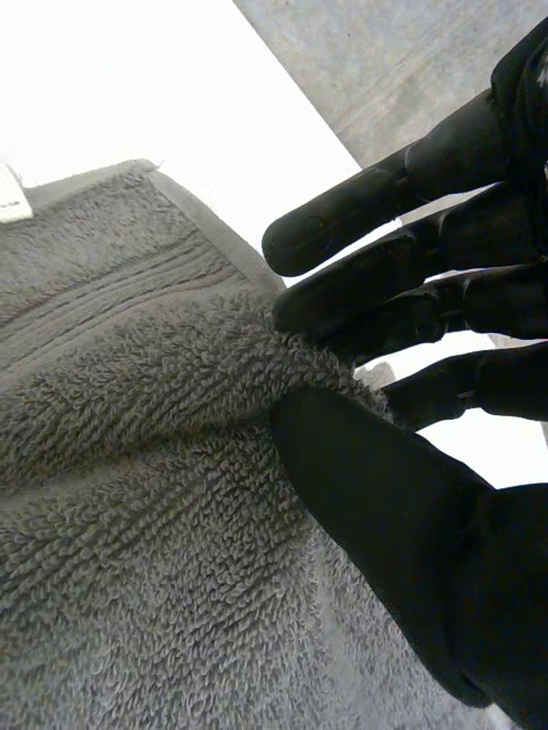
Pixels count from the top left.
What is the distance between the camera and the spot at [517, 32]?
53.2 cm

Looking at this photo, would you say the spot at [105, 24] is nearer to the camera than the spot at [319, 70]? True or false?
true

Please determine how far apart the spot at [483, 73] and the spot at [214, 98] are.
36.5 cm

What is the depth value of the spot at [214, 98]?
44.0 cm

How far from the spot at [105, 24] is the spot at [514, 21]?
47.1 cm

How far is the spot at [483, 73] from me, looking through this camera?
56.4 cm

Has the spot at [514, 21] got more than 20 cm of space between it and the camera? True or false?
true

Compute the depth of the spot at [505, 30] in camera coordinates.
53.2 cm

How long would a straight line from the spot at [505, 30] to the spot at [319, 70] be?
22.6 cm

